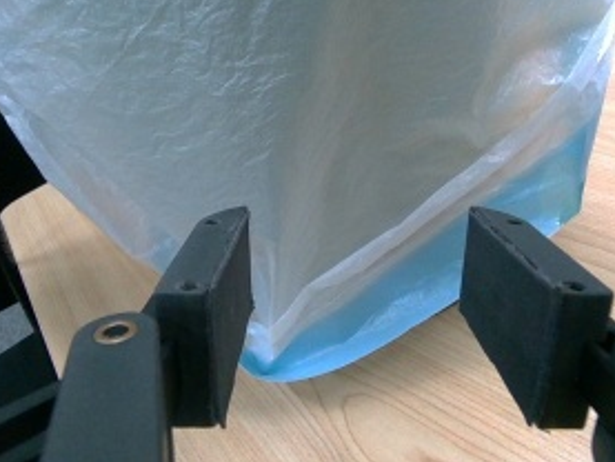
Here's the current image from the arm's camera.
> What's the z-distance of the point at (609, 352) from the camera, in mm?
Somewhere near 71 millimeters.
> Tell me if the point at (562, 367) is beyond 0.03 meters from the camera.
yep
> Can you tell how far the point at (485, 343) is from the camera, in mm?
Close to 94 millimeters.
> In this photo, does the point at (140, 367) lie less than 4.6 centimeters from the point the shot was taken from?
nope
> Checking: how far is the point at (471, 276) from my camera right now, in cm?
It's about 10.2 centimeters away.
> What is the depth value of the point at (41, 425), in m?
0.066 meters from the camera.
